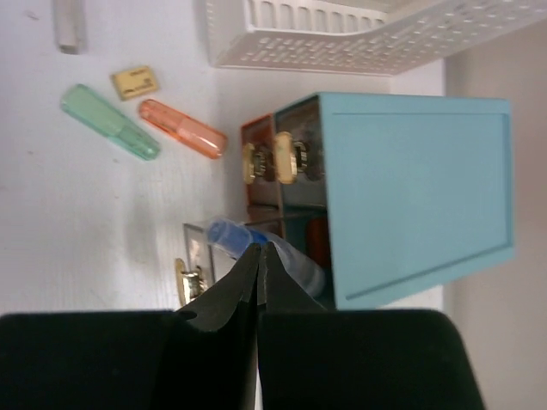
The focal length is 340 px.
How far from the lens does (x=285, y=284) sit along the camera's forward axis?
0.10m

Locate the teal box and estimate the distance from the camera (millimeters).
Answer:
[410, 188], 275 millimeters

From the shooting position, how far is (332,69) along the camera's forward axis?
40.0 centimetres

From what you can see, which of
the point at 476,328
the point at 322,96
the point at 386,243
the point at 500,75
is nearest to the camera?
the point at 322,96

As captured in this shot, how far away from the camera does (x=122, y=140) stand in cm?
29.7

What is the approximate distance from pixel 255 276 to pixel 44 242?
25.7 cm

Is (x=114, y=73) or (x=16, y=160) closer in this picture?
(x=16, y=160)

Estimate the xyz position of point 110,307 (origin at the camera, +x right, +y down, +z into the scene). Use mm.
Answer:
(-148, 93, 307)

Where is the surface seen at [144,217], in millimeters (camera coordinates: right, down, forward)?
(-121, 12, 318)

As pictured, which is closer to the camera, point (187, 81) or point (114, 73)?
point (114, 73)

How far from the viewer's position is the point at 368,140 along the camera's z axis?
25.1cm

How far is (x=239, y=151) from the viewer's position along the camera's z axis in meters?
0.36

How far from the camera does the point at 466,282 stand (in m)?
0.52

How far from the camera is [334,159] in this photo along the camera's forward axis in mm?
236

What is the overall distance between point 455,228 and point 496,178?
76 millimetres

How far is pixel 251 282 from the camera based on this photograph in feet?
0.33

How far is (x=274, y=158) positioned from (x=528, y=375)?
1.499 feet

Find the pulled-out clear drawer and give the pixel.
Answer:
(197, 244)

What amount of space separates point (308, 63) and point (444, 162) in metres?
0.18
